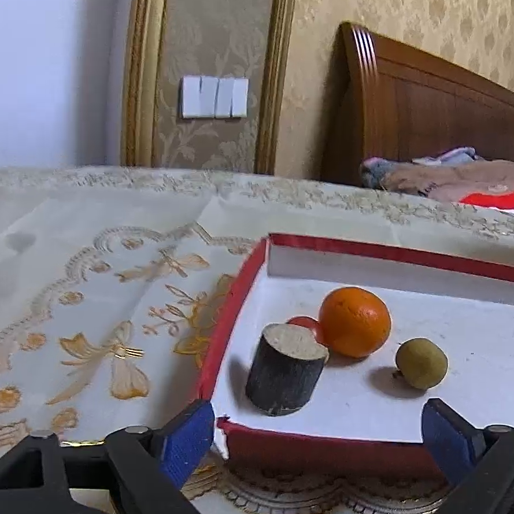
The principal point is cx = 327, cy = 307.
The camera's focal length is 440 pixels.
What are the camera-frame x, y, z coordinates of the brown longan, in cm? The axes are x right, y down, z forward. (5.5, 3.3, 23.0)
